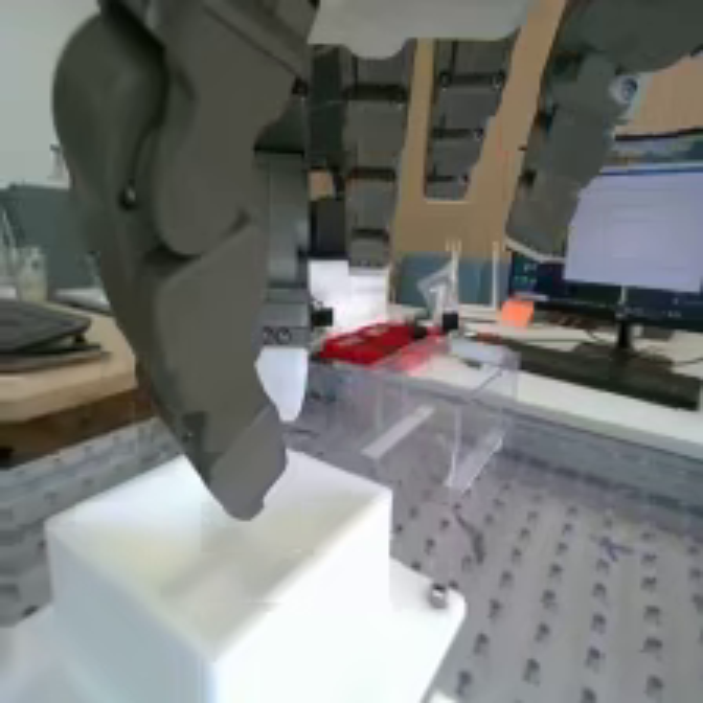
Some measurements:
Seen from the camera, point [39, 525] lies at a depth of 30 centimeters.
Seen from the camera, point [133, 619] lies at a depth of 15 centimeters.
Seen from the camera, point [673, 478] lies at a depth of 38 centimeters.
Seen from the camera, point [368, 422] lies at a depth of 37 centimeters.
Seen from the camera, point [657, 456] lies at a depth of 41 centimeters.
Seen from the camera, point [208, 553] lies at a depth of 17 centimeters.
